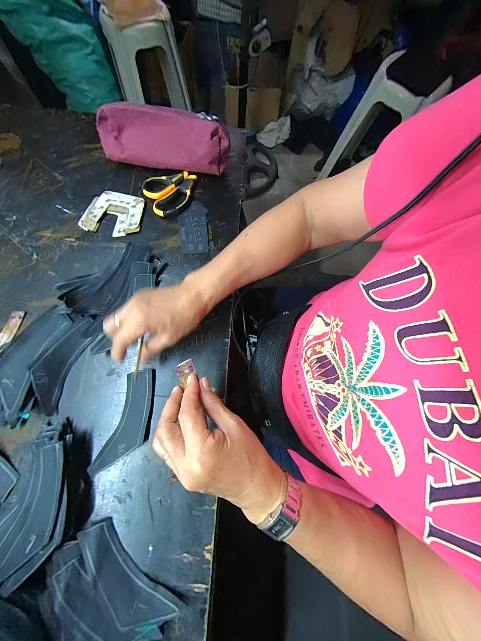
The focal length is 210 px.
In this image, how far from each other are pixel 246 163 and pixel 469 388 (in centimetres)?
151.7

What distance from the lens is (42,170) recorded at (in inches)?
15.77

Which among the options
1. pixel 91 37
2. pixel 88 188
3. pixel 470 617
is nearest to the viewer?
pixel 470 617

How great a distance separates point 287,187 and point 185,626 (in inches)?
65.96

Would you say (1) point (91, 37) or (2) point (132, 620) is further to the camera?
(1) point (91, 37)

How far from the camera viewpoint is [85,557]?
23.5 centimetres

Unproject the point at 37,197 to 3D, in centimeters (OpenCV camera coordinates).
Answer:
(-37.3, -22.5, 38.3)

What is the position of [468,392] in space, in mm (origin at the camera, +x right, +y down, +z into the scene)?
(153, 48, 140)

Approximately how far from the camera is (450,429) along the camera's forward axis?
0.14 m

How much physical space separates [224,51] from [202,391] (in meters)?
2.07

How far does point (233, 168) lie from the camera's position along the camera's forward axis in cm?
41.9

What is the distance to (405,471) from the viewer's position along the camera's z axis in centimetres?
15.8

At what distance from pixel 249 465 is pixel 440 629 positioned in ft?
0.66

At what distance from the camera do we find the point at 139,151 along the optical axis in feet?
1.24

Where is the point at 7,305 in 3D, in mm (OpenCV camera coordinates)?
(-364, -24, 326)

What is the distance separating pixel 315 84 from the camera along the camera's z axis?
1.23m

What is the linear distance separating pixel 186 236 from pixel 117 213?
133mm

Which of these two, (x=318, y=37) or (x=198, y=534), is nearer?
(x=198, y=534)

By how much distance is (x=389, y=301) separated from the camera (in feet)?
0.60

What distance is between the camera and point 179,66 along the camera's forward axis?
3.621 ft

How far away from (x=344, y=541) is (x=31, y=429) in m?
0.40

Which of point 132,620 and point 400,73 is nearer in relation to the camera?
point 132,620

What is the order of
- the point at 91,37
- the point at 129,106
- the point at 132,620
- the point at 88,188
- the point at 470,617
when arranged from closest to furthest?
1. the point at 470,617
2. the point at 132,620
3. the point at 129,106
4. the point at 88,188
5. the point at 91,37
